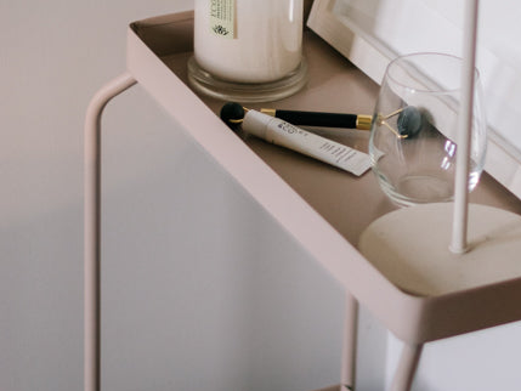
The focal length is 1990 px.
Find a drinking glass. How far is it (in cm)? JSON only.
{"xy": [423, 129], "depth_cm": 131.6}
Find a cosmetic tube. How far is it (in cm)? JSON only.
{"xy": [305, 142], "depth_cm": 134.9}
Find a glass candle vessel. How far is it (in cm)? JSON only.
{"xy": [248, 16], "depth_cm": 137.3}
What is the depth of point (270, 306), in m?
1.82
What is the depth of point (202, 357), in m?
1.80
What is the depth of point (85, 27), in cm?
159.3
